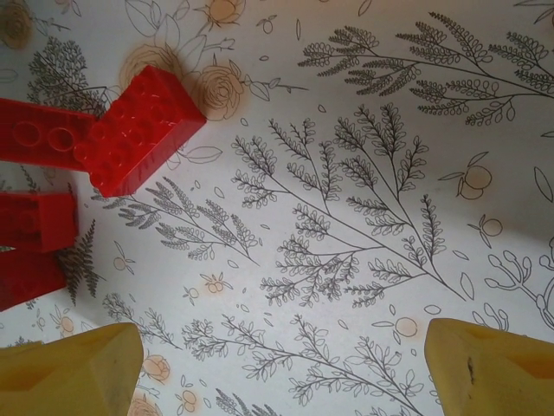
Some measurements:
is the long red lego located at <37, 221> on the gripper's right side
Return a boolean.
False
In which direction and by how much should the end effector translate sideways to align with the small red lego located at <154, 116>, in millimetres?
Left: 56 mm
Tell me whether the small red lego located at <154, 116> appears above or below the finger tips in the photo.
Above
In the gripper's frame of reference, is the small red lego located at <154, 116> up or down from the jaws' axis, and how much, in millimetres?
Up: 45 mm
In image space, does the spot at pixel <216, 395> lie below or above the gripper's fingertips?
Below
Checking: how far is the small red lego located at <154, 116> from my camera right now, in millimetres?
150 mm
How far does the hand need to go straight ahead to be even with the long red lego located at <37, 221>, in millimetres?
100 mm
